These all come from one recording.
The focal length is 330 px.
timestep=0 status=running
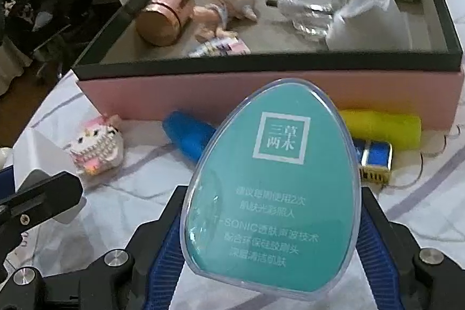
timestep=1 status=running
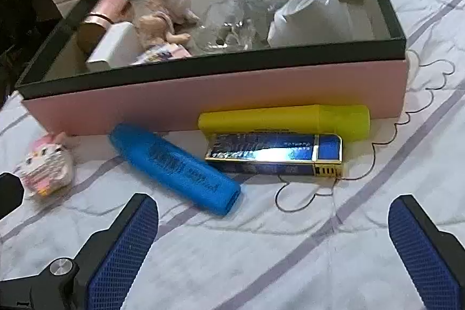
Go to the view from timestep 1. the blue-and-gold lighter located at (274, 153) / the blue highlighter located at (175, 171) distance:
2 in
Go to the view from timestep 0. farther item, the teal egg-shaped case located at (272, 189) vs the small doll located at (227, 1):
The small doll
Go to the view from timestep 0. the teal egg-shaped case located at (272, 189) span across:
2 in
